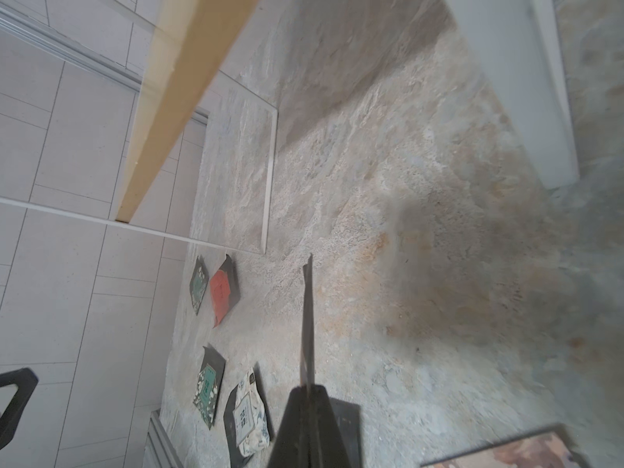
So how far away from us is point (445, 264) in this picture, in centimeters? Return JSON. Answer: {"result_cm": 16.6}
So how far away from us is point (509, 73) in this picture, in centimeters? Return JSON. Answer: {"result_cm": 7.4}
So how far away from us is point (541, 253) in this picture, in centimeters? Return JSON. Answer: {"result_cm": 13.2}
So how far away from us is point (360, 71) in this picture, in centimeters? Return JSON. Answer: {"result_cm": 27.2}
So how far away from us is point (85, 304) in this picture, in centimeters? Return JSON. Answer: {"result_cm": 56.9}
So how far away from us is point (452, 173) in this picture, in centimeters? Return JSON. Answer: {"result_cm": 17.6}
